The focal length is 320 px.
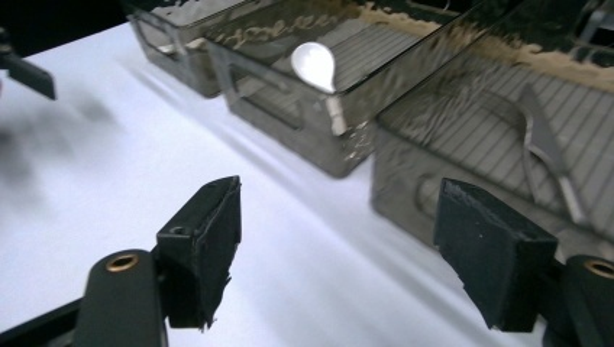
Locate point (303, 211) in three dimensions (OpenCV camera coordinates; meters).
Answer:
(-0.002, 0.027, 0.223)

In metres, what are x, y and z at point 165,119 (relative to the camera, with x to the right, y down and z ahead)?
(-0.141, -0.054, 0.315)

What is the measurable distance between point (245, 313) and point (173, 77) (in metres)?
0.297

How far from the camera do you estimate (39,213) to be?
9.69 inches

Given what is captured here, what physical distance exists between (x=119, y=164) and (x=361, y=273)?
0.227 meters

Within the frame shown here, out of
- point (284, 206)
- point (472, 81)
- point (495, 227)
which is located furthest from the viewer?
point (472, 81)

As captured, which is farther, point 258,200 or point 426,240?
point 258,200

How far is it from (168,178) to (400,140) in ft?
0.622

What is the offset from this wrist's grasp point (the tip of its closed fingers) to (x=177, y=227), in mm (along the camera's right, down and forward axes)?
(-37, 5, -45)

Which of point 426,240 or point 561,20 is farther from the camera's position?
point 561,20

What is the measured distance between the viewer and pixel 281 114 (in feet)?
0.812

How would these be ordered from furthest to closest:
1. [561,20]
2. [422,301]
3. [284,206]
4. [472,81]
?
[561,20] → [472,81] → [284,206] → [422,301]

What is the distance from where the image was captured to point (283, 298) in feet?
0.600

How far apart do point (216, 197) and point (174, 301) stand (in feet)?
0.087

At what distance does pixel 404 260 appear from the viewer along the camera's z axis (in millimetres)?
191

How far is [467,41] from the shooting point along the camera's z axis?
267 mm

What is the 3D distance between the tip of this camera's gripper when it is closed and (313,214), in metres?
0.110

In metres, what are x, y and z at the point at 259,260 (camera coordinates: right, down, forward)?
(-0.030, 0.056, 0.200)

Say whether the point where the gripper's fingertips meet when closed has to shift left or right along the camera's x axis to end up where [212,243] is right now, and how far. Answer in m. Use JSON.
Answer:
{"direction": "left", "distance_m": 0.031}

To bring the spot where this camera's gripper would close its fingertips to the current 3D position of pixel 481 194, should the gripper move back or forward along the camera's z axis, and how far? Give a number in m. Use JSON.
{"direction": "back", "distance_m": 0.027}

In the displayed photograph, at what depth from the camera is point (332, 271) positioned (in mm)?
191

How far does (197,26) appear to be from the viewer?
0.281 metres

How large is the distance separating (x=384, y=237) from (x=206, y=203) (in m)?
0.148

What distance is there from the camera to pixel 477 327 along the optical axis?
0.162 m

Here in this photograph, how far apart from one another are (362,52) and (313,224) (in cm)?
23.9

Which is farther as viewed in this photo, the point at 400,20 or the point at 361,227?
the point at 400,20

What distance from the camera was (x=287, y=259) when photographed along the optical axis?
7.83 inches
